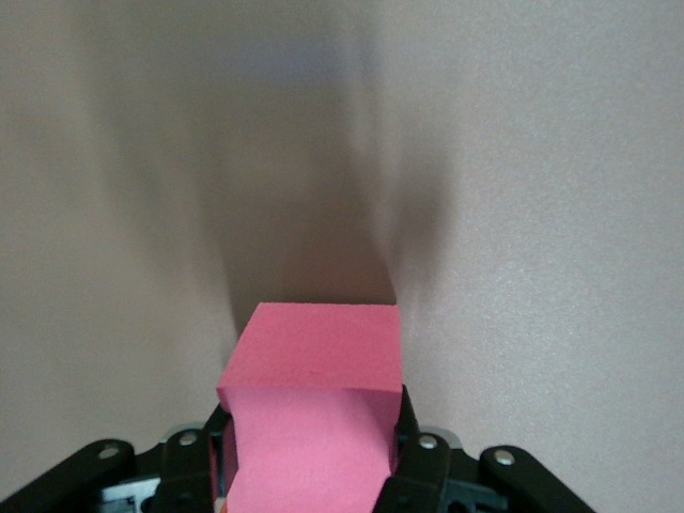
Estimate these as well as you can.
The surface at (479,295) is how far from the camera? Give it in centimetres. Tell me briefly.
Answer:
Approximately 17.0 cm.
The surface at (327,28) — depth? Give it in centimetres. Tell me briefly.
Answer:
Its depth is about 14.6 cm.
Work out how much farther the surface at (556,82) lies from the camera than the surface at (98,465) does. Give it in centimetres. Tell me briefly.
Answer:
About 4.0 cm further away.
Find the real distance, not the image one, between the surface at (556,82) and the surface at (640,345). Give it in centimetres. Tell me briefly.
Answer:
Roughly 10.9 cm in a straight line.
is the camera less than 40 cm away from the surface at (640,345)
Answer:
Yes
